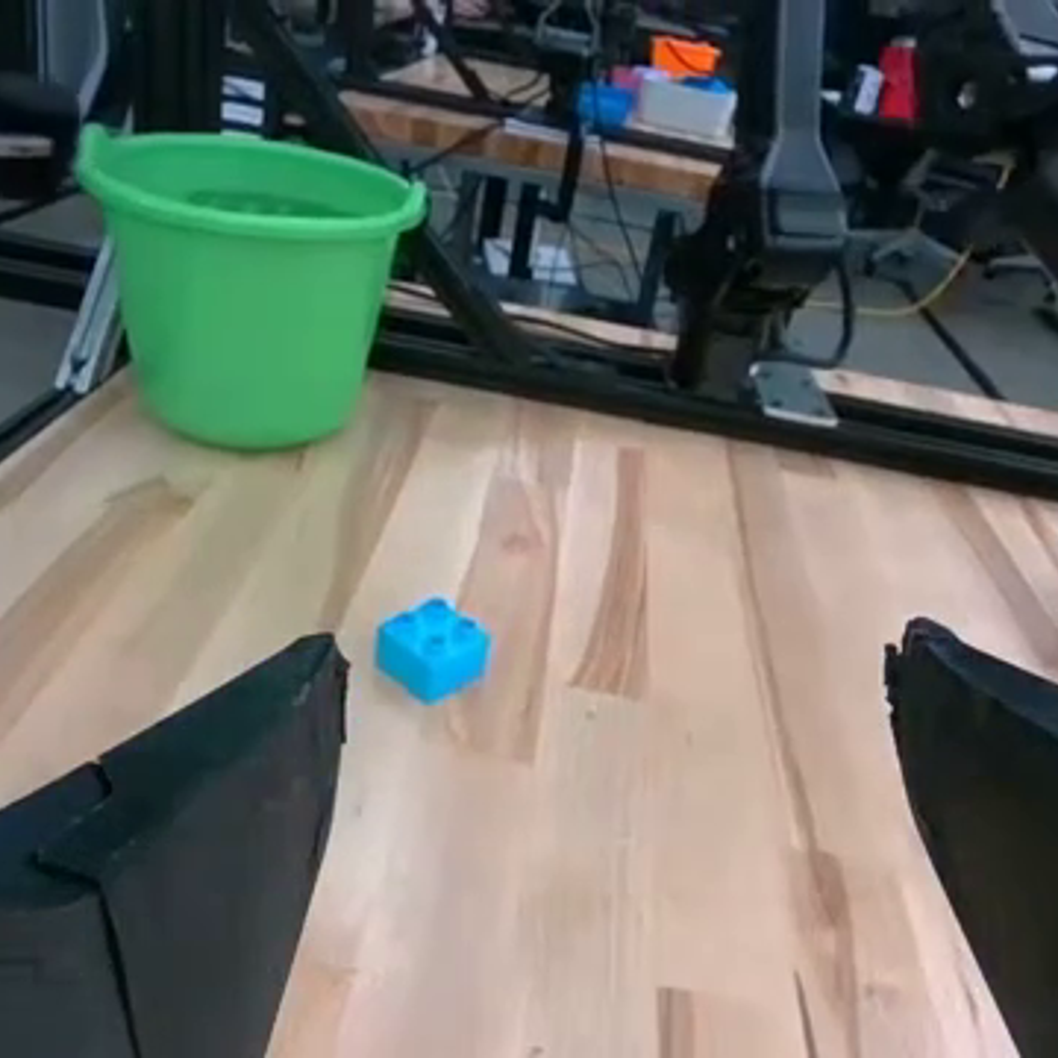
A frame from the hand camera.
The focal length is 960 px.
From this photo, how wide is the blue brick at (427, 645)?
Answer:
4.0 cm
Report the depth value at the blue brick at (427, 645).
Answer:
36.4 cm
